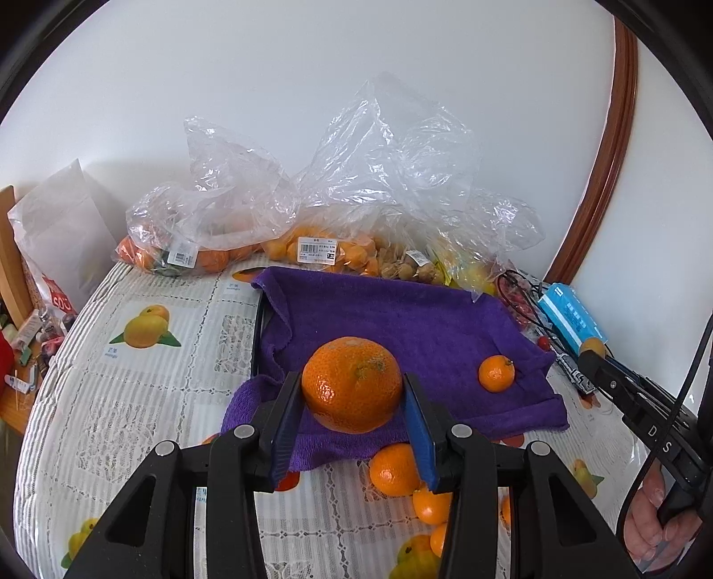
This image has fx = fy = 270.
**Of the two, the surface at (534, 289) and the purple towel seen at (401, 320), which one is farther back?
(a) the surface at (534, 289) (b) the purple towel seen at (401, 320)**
a

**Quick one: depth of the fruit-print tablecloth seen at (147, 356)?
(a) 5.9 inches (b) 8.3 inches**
b

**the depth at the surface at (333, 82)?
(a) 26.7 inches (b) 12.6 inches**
b

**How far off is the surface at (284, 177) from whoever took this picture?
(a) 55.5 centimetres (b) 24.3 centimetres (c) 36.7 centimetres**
b

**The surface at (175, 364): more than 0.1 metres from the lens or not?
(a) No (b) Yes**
b

